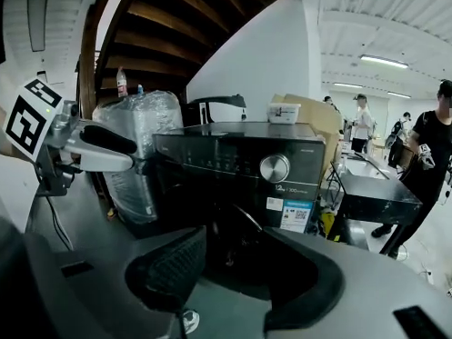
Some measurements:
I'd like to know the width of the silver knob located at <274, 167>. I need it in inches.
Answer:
2.5
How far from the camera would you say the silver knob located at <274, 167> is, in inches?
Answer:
11.3
